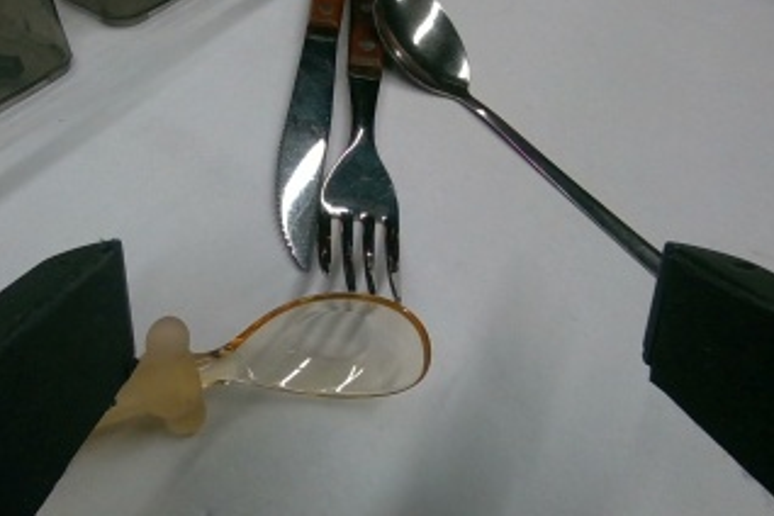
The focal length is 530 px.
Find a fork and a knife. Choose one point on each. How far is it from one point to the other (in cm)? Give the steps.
Fork: at (356, 195), depth ≈ 16.2 cm
Knife: at (307, 127), depth ≈ 17.7 cm
Difference across the image ≈ 2.8 cm
Depth difference = 17.7 − 16.2 = 1.5 cm
Distance = √(difference across the image² + depth difference²) = √(2.8² + 1.5²) = 3.2 cm
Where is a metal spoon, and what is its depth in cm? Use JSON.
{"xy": [422, 40], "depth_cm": 19.9}
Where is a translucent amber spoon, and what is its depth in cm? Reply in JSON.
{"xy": [339, 346], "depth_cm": 13.1}
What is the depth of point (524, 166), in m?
0.182
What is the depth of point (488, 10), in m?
0.243
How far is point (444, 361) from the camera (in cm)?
13.5
